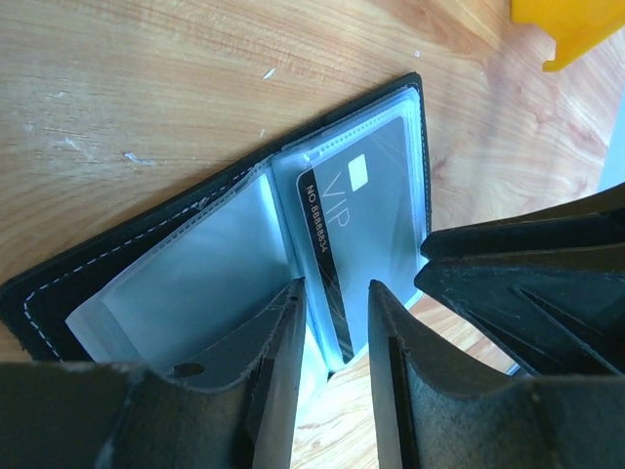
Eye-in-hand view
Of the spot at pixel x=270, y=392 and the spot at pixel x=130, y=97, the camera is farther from the spot at pixel x=130, y=97.
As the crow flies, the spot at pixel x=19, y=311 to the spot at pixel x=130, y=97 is 5.1 cm.
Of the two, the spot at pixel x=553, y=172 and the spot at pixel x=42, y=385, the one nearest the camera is the spot at pixel x=42, y=385.
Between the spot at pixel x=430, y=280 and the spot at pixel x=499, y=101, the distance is 14.9 cm.
